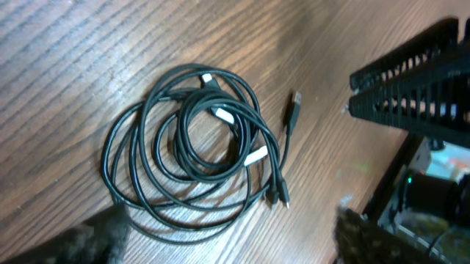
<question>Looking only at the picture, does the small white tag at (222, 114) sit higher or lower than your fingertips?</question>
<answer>higher</answer>
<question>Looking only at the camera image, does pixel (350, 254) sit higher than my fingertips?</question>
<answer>no</answer>
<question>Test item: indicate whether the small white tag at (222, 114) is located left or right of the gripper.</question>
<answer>left</answer>
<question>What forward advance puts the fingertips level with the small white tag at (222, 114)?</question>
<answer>125 mm</answer>
